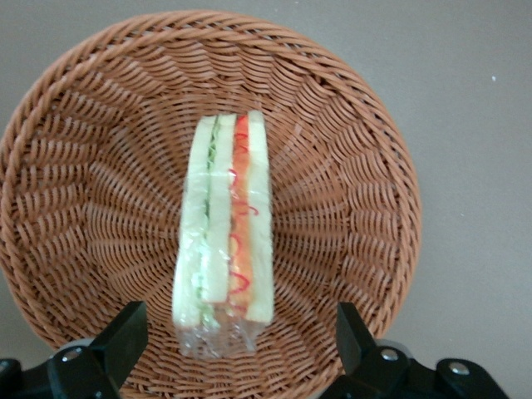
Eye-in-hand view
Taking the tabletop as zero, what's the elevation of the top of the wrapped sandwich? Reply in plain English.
It reaches 0.134 m.

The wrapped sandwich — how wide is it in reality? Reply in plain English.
0.049 m or so.

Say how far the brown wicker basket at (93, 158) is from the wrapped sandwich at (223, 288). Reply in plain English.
About 0.171 m, straight-line.

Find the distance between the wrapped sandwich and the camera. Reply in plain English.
It's about 0.153 m away.

